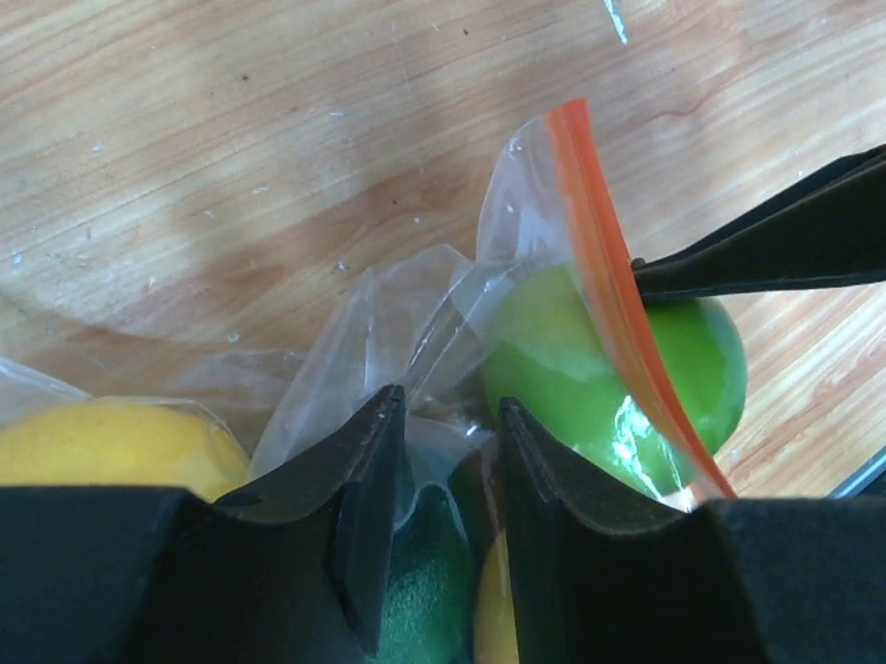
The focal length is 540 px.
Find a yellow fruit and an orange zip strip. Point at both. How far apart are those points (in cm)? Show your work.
Yellow fruit: at (105, 441), depth ≈ 11.8 cm
Orange zip strip: at (613, 300), depth ≈ 13.6 cm
Offset across the image ≈ 12.2 cm
Depth offset = 13.6 − 11.8 = 1.8 cm
Straight-line distance = √(offset across the image² + depth offset²) = √(12.2² + 1.8²) = 12.3 cm
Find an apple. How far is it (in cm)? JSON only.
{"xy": [548, 363], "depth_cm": 14.3}
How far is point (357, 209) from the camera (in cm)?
17.2
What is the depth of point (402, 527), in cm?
13.8
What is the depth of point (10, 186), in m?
0.14
